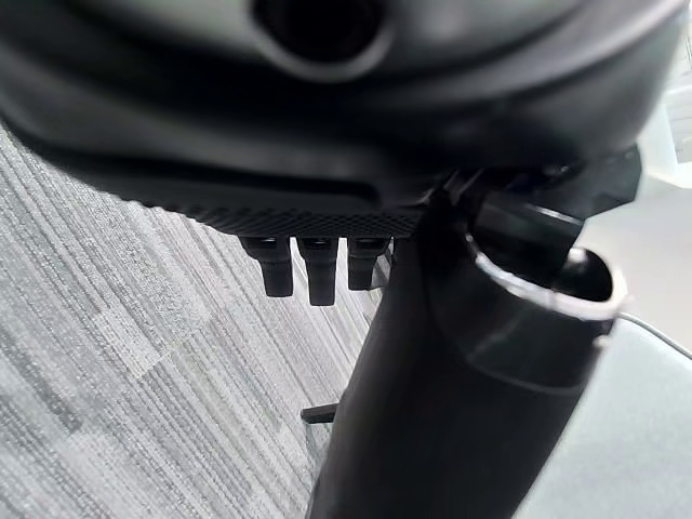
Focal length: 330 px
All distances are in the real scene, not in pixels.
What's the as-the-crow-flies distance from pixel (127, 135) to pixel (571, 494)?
about 18.1 inches
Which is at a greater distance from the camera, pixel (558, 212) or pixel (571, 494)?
pixel (571, 494)
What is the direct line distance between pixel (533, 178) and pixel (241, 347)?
about 25.4 inches
